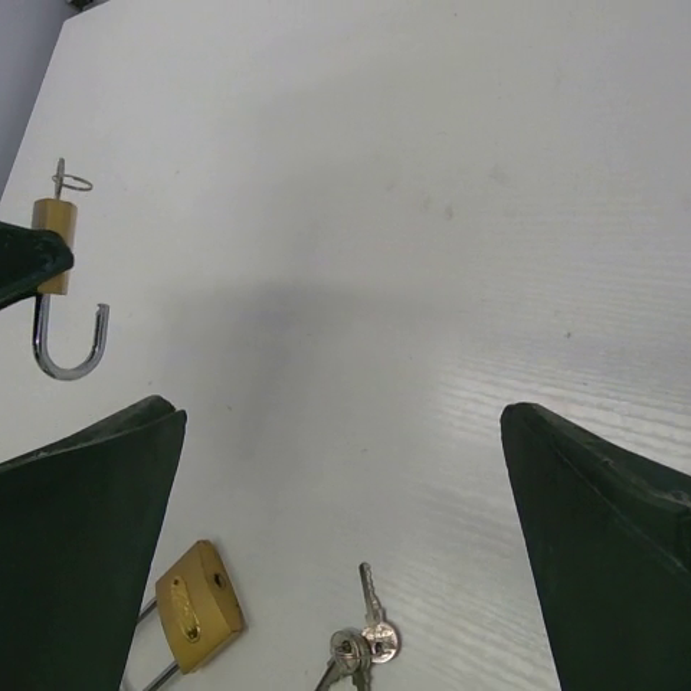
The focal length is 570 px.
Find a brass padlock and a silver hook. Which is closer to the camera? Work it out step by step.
Brass padlock: at (197, 603), depth ≈ 31.3 cm
Silver hook: at (41, 324), depth ≈ 25.7 cm
Depths: 25.7 < 31.3
Answer: silver hook
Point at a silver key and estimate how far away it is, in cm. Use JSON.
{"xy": [383, 637], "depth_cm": 26.2}
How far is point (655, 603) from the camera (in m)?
0.08
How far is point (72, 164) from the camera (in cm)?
59.2
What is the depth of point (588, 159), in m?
0.27
